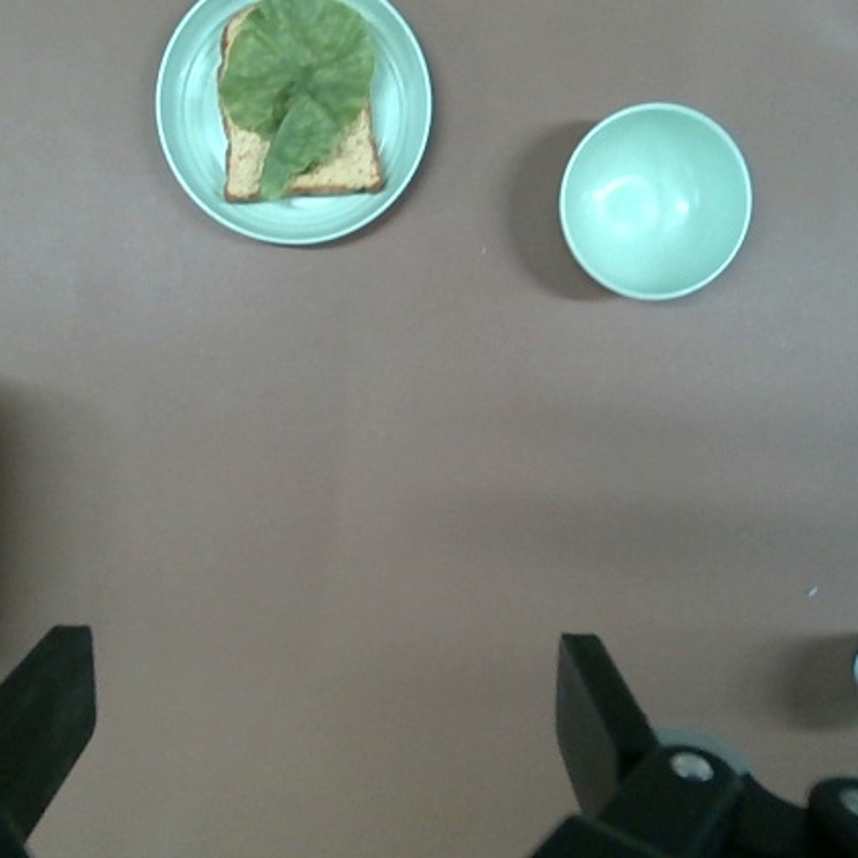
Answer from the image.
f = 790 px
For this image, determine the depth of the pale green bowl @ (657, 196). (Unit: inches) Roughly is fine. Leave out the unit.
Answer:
23
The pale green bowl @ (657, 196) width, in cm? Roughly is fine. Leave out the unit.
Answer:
13
